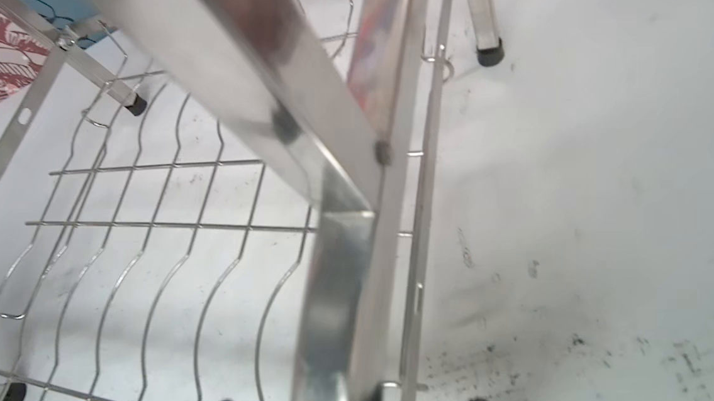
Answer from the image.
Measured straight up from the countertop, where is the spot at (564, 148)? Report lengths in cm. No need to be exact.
0 centimeters
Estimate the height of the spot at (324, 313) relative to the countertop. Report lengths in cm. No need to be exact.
14 centimeters
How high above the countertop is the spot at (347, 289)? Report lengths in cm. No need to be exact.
14 centimeters
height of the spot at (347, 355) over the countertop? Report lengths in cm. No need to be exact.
14 centimeters
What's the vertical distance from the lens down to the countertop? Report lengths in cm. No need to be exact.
22 centimeters
